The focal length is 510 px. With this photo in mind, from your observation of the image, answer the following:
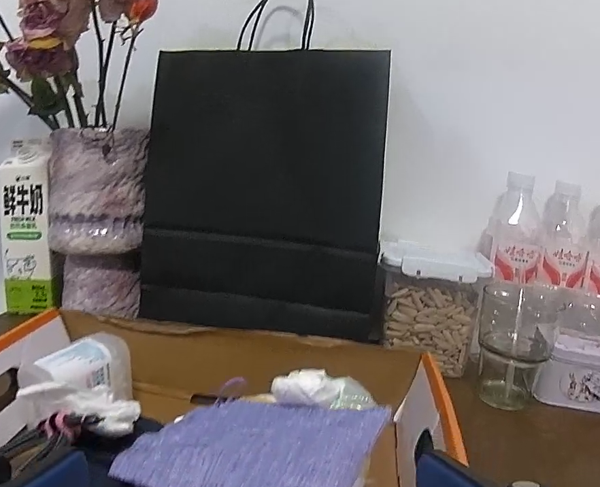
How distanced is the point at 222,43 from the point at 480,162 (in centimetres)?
34.5

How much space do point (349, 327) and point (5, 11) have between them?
70.5 centimetres

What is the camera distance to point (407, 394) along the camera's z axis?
0.392 m

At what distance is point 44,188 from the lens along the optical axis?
1.901ft

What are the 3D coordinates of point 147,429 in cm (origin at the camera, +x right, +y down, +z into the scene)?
(-10.4, 12.5, 31.7)

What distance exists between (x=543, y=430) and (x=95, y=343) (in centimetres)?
40.3

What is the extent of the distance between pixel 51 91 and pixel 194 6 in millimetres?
211

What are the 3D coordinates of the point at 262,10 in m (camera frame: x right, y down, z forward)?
(-0.040, -0.291, 0.579)

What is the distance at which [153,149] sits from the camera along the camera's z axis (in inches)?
20.75

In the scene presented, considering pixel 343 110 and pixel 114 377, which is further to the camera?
pixel 343 110

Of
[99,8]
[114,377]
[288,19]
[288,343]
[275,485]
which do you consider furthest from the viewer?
[288,19]

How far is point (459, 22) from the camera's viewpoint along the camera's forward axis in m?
0.551

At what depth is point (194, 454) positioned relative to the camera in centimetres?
25.0

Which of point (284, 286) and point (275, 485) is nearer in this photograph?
point (275, 485)

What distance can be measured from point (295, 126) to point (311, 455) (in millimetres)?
346

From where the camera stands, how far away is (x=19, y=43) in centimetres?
42.5

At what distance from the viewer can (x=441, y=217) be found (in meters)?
0.593

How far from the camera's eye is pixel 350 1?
0.570 meters

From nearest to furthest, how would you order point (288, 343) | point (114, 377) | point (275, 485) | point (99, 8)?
1. point (275, 485)
2. point (114, 377)
3. point (288, 343)
4. point (99, 8)

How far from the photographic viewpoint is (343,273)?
50.4 centimetres

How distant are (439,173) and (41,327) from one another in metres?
0.459

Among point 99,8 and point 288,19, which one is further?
point 288,19

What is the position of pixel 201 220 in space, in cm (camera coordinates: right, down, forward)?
(-10.3, -2.5, 52.9)
